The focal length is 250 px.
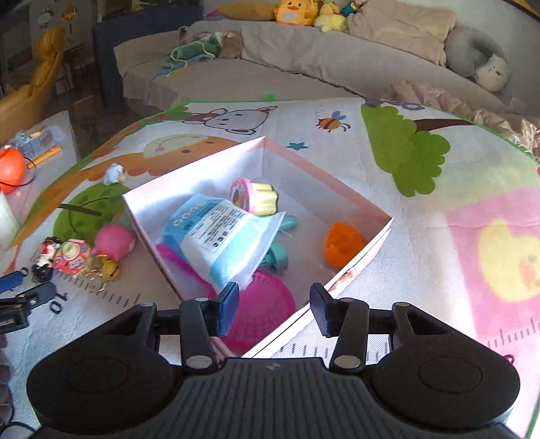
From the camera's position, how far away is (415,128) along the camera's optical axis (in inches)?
16.24

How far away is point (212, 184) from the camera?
0.999ft

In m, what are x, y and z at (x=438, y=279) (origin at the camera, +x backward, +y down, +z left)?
(-0.259, 0.064, -0.204)

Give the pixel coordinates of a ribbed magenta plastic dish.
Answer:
(267, 309)

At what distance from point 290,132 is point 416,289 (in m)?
0.44

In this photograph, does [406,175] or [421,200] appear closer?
[421,200]

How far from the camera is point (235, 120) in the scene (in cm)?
66.7

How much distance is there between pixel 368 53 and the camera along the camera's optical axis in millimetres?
852

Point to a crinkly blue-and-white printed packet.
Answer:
(223, 240)

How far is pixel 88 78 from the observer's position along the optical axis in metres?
2.47

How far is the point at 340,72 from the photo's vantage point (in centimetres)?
99.0

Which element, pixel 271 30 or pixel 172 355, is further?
pixel 271 30

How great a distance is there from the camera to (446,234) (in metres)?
0.30

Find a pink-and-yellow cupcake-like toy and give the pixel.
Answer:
(255, 199)

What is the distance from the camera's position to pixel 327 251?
0.25 meters

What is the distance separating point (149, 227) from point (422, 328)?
0.28m

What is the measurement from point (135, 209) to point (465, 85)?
111.9 centimetres

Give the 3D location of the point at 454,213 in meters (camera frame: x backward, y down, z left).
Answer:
(-0.304, -0.021, -0.269)

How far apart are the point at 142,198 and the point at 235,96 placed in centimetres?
73.2

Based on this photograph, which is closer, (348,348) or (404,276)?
(348,348)
